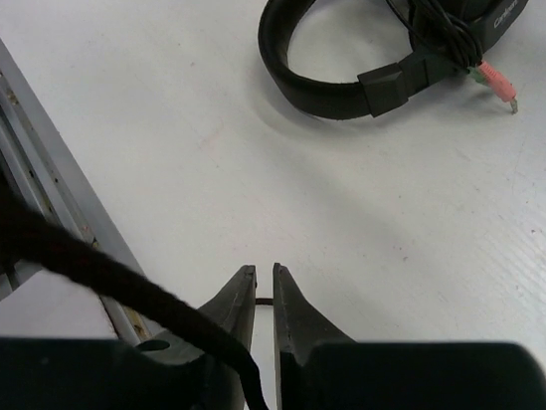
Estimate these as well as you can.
Query: Measured horizontally, which side edge of the photo is a shorter distance from the pink plug: right or left?
1: right
2: left
Result: 1
Query: After spinning the image half a turn, is the headphones on the left-hand side?
1: no
2: yes
Result: 2
Query: The headphones should sit in the middle of the final image. Adding canvas is not allowed, only trimming: which side, right or left?
1: right
2: left
Result: 2
